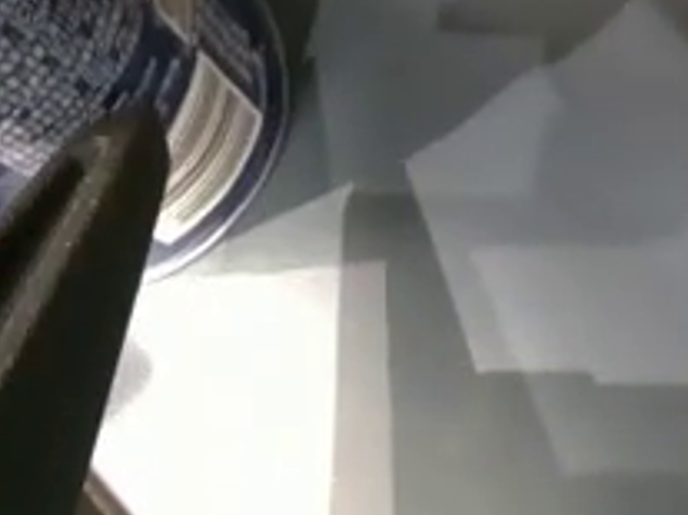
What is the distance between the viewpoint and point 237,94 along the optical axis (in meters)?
0.177

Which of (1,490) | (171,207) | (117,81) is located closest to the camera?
(1,490)

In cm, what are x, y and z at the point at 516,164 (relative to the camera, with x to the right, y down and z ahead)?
(3.1, -1.6, 18.9)

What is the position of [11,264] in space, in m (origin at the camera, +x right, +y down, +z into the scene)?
(-0.028, 0.000, 0.098)

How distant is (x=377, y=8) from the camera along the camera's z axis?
0.199m

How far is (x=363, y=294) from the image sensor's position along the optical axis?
19.1cm

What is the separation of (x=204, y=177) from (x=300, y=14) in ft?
0.138

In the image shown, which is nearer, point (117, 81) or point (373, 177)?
point (117, 81)

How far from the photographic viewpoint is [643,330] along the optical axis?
18.1 centimetres

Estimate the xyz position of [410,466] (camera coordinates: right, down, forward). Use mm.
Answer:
(12, 35, 185)

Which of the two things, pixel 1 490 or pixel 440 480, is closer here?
pixel 1 490

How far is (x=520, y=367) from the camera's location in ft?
0.601

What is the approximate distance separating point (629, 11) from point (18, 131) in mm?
110

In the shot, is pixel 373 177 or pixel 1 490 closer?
pixel 1 490

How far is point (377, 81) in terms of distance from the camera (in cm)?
19.6

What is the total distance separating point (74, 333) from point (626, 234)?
110mm

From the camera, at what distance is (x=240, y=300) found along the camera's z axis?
0.196 meters

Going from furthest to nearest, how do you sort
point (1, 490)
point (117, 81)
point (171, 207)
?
point (171, 207) → point (117, 81) → point (1, 490)

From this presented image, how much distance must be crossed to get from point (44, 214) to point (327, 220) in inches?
3.70

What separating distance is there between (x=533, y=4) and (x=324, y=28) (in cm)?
3.9

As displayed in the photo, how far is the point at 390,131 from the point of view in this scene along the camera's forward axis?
19.4 cm

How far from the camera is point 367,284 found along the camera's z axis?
0.627 feet
